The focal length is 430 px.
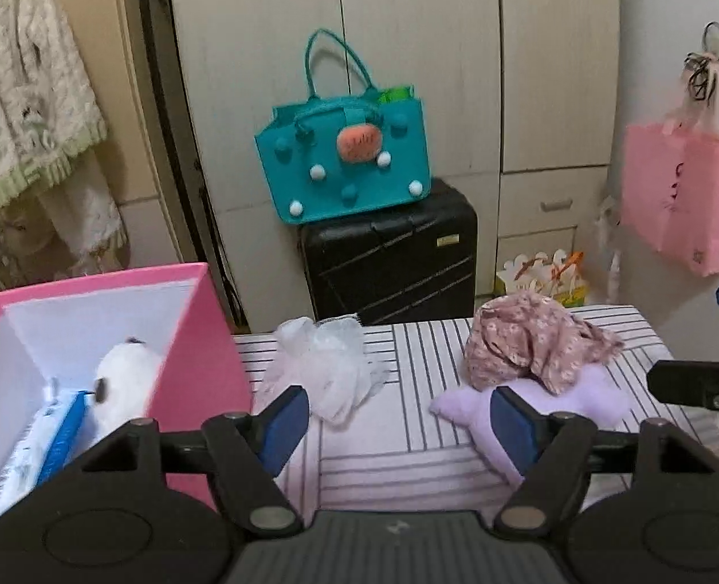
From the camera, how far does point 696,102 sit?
1.887ft

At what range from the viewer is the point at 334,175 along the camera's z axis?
74.1cm

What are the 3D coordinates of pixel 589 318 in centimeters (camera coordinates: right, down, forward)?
(19.0, 2.2, 31.8)

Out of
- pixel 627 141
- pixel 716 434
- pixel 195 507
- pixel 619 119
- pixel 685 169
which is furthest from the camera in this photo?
pixel 619 119

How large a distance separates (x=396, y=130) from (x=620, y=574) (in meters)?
0.738

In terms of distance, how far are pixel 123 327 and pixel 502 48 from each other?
0.908 metres

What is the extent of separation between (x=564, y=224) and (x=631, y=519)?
1.173m

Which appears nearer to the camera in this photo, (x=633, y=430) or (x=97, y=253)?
(x=633, y=430)

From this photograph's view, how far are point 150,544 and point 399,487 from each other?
7.74 inches

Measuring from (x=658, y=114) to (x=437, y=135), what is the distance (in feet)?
1.749

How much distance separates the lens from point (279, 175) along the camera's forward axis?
72.6cm

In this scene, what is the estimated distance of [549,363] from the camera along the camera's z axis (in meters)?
0.220

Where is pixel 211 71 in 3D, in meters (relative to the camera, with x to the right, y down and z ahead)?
(-0.311, -0.448, 0.756)

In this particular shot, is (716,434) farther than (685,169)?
No

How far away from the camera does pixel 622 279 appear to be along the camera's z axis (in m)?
0.986

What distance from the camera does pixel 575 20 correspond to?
0.757m

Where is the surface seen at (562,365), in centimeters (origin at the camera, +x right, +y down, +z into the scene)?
(11.1, 4.1, 21.5)

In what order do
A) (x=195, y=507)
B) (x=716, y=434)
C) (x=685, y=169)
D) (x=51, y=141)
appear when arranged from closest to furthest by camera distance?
(x=195, y=507), (x=716, y=434), (x=685, y=169), (x=51, y=141)

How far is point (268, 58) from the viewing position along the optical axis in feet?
2.500

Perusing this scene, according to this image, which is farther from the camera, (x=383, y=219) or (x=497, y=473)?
(x=383, y=219)

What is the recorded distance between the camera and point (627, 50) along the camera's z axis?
796 millimetres

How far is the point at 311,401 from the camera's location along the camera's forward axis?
0.251m

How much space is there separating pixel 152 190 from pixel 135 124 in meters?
0.181
